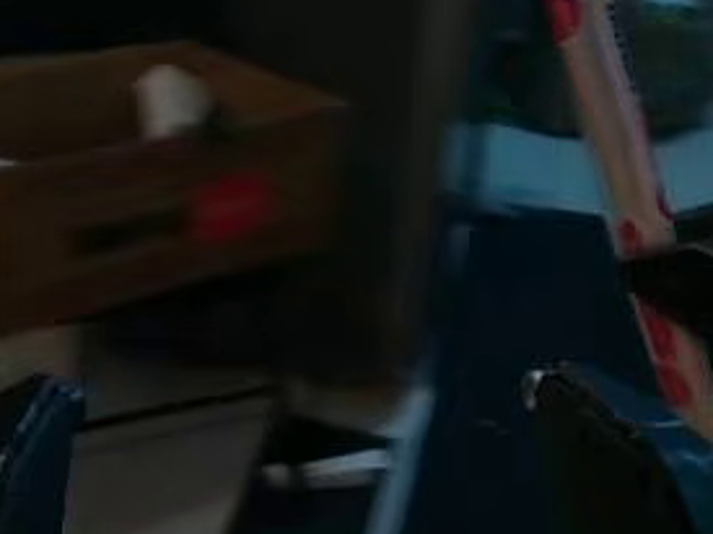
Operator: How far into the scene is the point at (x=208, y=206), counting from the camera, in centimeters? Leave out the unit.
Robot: 102.6
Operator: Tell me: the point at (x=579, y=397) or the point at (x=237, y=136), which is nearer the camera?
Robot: point at (x=579, y=397)
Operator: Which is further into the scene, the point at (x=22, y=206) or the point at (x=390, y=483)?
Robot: point at (x=390, y=483)
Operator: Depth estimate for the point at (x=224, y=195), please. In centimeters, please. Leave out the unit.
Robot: 103.2
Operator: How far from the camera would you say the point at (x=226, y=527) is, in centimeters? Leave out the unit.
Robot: 128.0
